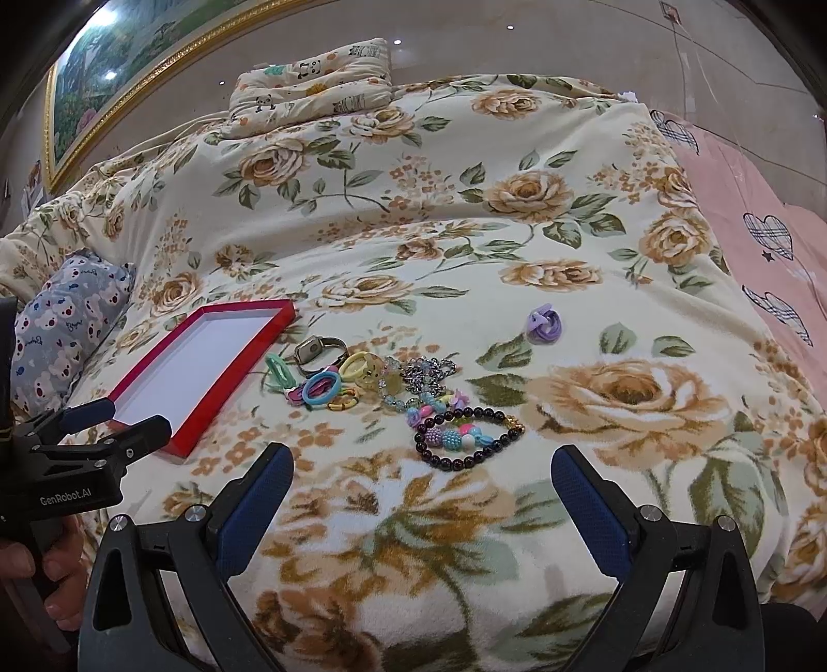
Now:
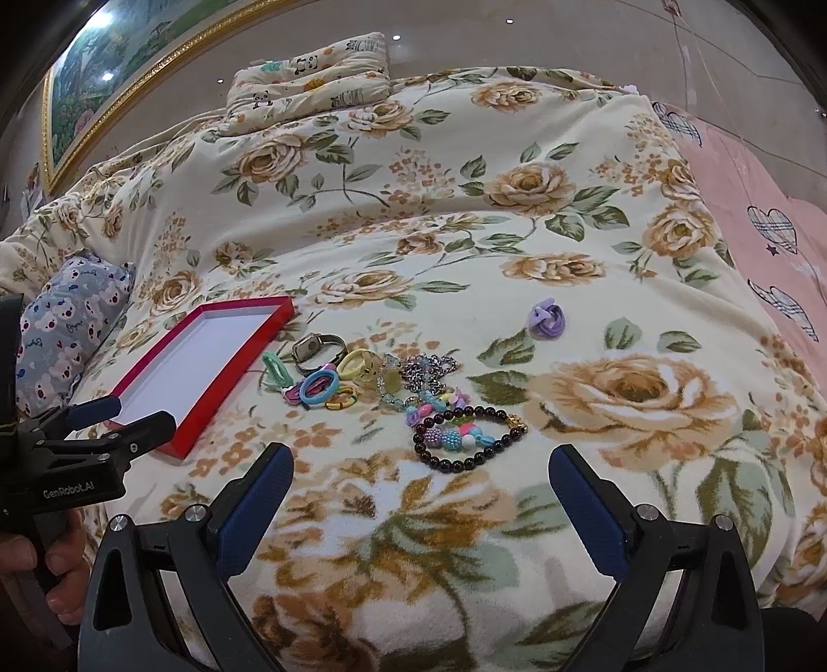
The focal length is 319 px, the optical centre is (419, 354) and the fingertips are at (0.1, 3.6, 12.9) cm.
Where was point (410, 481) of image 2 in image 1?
[412, 479]
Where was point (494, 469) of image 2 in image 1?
[493, 467]
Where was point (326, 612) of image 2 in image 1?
[330, 607]
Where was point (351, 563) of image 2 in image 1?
[354, 558]
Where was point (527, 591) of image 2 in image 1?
[527, 584]
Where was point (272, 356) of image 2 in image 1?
[274, 358]
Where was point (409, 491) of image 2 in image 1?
[411, 488]
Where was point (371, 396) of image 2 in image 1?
[373, 397]
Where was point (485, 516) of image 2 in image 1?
[484, 512]
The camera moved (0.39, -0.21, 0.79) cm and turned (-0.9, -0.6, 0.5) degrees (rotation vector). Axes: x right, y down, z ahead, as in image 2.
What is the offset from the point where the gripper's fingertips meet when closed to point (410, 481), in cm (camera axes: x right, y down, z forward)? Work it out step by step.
In image 1: (412, 479)
Lens distortion: small
With the camera's turn undone = (412, 479) rotated by (0.9, 0.6, -0.5) degrees = (416, 473)
Parallax in y = 473 - 481 = -8 px, too small to triangulate
Depth: about 18.8 cm
Right of the camera: about -0.6 cm
Down from the camera: about 7.9 cm
From the fingertips = (right, down, depth) - fingertips = (-0.6, 7.9, 18.8) - (0.1, 3.6, 12.9) = (-0.7, 4.3, 5.9) cm
Between the fingers? no
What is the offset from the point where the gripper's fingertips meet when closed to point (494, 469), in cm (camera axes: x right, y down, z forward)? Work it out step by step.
In image 1: (493, 467)
Lens distortion: small
With the camera's turn undone = (493, 467) rotated by (0.9, 0.6, -0.5) degrees = (497, 461)
Parallax in y = 461 - 469 = -8 px, too small to triangulate
Depth: about 18.6 cm
Right of the camera: about 4.7 cm
Down from the camera: about 7.2 cm
From the fingertips = (right, down, depth) - fingertips = (4.7, 7.2, 18.6) - (0.1, 3.6, 12.9) = (4.6, 3.6, 5.7) cm
Between the fingers? no
